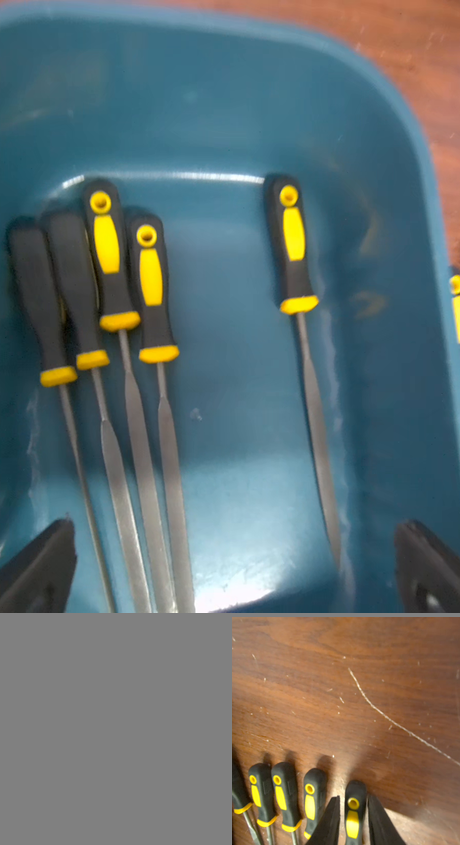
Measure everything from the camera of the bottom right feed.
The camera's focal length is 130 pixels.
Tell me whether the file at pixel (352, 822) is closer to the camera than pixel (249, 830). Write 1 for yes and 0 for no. 1
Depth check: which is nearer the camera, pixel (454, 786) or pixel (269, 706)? Pixel (454, 786).
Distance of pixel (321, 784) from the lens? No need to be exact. About 4 inches.
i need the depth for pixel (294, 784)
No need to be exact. About 5 inches.
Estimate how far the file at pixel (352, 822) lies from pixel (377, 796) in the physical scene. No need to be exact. About 1 inch.
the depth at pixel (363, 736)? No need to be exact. About 4 inches.
